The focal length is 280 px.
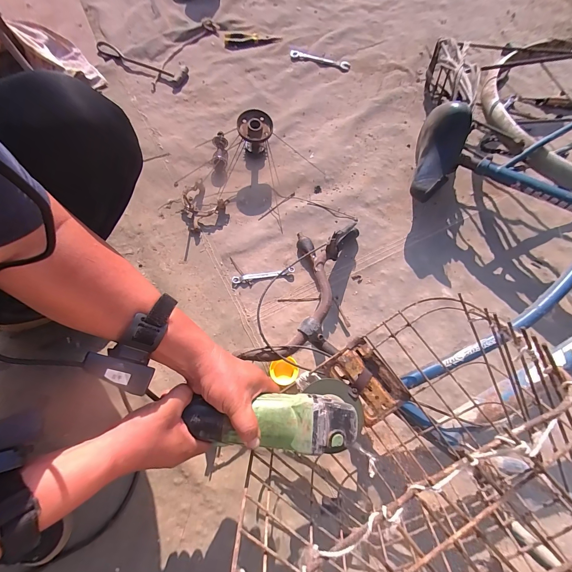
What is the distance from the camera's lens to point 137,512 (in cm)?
45.5

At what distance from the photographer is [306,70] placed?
2.934 feet

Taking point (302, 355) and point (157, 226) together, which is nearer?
point (302, 355)

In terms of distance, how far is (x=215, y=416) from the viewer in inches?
13.50

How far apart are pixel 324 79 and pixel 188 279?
2.524 ft

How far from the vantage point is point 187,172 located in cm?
73.2

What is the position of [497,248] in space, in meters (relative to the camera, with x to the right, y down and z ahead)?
(0.526, -0.093, 0.685)

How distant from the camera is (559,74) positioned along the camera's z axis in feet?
2.89

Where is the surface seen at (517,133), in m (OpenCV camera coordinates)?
(0.500, -0.330, 0.598)

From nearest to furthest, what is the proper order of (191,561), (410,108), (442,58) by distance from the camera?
(191,561), (442,58), (410,108)

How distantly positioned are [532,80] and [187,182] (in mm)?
1105

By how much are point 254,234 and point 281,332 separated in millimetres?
250

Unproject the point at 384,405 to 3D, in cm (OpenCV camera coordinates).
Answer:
(15.1, 18.2, 42.2)

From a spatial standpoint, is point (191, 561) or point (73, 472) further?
point (191, 561)

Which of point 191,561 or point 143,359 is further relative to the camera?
point 191,561

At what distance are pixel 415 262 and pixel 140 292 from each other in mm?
585

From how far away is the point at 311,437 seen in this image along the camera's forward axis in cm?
33.7

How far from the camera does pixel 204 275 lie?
2.039 feet

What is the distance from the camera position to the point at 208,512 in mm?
457

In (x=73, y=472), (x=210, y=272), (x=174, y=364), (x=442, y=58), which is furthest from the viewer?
(x=442, y=58)

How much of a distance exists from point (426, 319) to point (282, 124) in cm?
65.5

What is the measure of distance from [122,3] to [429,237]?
1331 mm

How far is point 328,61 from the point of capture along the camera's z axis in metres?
0.87
